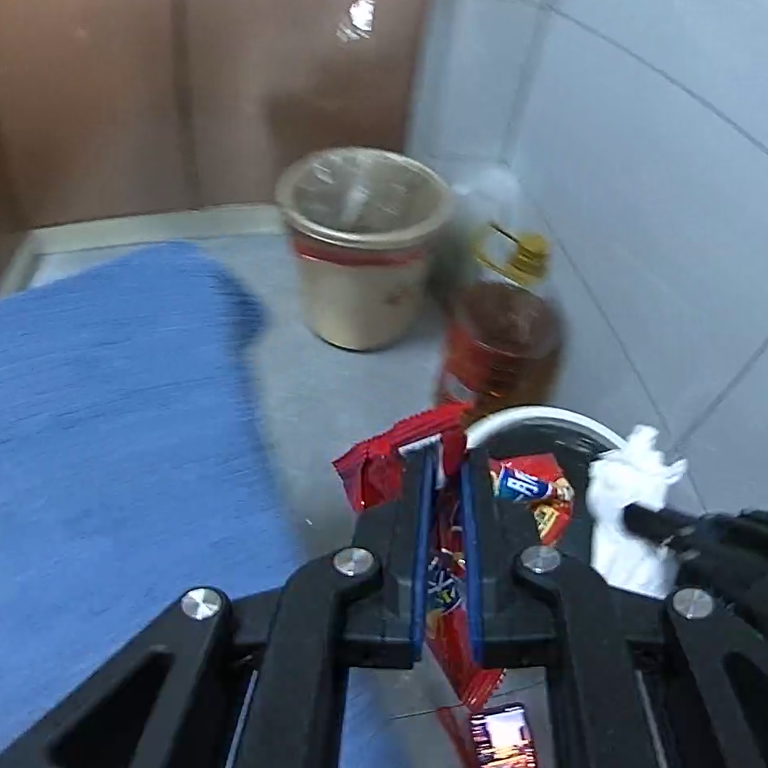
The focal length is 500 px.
If the centre marker had to be moved to sit on the oil bottle at (503,348), should the marker go right or left? Answer: right
Want the phone farther from the image centre? Push it from which side, right or left? Answer: left
To move the phone farther from the frame's centre, would a left or right pan of the camera help? Answer: left
